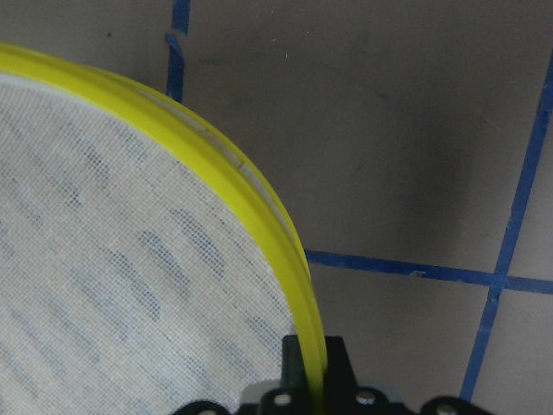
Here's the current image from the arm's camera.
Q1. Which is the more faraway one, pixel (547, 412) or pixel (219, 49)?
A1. Pixel (547, 412)

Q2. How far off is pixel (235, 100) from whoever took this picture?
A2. ~275 millimeters

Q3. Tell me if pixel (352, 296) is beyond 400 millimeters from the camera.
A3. No

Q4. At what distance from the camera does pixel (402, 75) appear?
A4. ~271 millimeters

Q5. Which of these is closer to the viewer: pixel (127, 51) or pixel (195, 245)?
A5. Pixel (195, 245)

